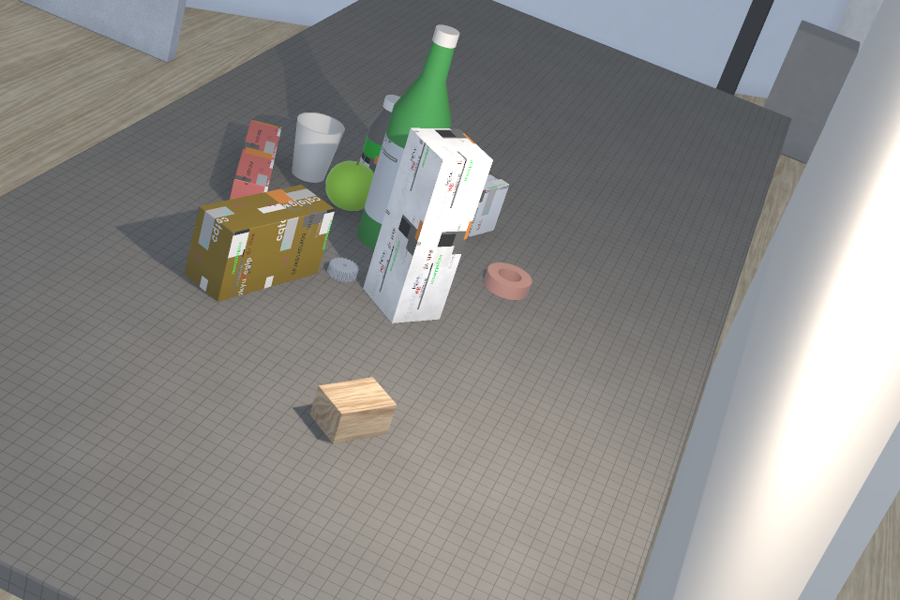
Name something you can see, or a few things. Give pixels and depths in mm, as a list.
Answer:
- gear [342,269]: 1628 mm
- box [258,241]: 1507 mm

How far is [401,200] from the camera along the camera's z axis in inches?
60.82

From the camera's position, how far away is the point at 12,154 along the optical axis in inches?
114.02

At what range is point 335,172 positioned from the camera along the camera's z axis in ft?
5.787

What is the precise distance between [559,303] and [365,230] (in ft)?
0.896

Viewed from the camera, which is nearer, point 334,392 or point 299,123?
point 334,392

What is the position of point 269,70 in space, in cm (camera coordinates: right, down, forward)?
(-29.1, -37.0, 212.7)

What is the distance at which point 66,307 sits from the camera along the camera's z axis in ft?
4.651

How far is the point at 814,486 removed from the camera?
0.970m

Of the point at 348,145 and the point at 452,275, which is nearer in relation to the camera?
the point at 452,275

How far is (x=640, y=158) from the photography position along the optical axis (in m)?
2.265

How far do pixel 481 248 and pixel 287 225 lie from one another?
36.4 centimetres

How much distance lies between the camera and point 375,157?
179.6 centimetres

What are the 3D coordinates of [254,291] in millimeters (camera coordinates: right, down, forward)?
(-230, -10, 1552)

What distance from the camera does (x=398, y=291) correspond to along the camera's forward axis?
5.124 ft

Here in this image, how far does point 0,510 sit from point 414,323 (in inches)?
23.31

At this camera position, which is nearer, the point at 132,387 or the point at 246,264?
the point at 132,387
